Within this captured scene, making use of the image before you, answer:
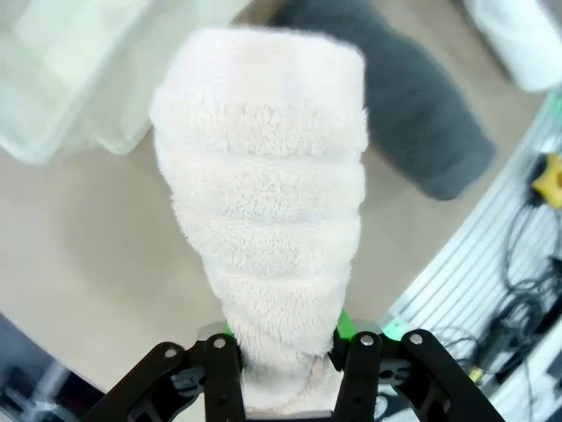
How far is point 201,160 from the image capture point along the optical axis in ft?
0.27

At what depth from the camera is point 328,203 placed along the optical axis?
3.49 inches

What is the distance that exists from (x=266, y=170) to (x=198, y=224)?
2.8 cm

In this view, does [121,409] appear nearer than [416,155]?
Yes

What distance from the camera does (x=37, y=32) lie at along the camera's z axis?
221 mm

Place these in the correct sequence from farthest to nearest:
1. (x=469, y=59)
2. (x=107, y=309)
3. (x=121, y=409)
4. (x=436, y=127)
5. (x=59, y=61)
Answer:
(x=107, y=309) > (x=469, y=59) > (x=59, y=61) > (x=436, y=127) > (x=121, y=409)

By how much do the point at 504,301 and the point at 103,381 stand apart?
74.2 centimetres

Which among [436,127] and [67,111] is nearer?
[436,127]

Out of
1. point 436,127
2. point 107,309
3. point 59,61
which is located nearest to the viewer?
point 436,127

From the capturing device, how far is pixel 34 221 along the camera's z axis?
282mm

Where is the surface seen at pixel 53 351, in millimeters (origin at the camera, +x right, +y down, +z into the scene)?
(-310, 184, 327)

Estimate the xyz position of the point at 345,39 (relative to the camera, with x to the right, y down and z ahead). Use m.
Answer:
(0.045, -0.123, 0.194)

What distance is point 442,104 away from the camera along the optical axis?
0.20 m

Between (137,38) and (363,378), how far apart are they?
1.003ft

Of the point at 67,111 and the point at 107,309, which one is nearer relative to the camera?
the point at 67,111

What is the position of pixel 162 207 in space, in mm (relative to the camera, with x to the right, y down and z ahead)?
(-114, -8, 292)

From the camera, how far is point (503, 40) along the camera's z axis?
222mm

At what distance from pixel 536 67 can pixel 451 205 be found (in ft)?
0.60

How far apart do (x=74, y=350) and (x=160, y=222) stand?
0.753 feet

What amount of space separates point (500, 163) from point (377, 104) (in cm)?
21.0

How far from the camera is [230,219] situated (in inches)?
3.45

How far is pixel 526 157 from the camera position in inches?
18.29

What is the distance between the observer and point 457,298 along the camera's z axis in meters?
0.52
